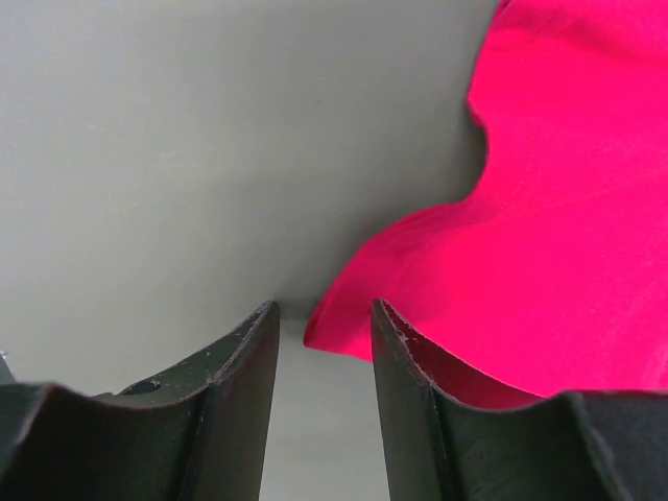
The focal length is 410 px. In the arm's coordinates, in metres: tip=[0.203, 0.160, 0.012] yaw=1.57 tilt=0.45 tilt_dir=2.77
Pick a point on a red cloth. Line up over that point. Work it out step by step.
Red cloth: pixel (537, 277)
Going straight down, the gripper lands at: (322, 306)
Offset right in the image ≈ 0.085 m
Offset up in the image ≈ 0.006 m
Image right, in the arm's axes = (cos(yaw), sin(yaw)) = (cos(1.57), sin(1.57)) = (0.001, 1.000)
Image up, in the arm's axes = (-sin(yaw), cos(yaw)) = (-1.000, 0.001)
Move = offset right × image right + offset up × image up = 0.085 × (0.001, 1.000) + 0.006 × (-1.000, 0.001) = (-0.006, 0.085) m
Goal = tip + move = (0.203, 0.160) + (-0.006, 0.085) = (0.197, 0.245) m
Length of the move = √((-0.006)² + 0.085²) = 0.085 m
Lined up already (within 0.02 m)? 0.085 ≥ 0.02, so no
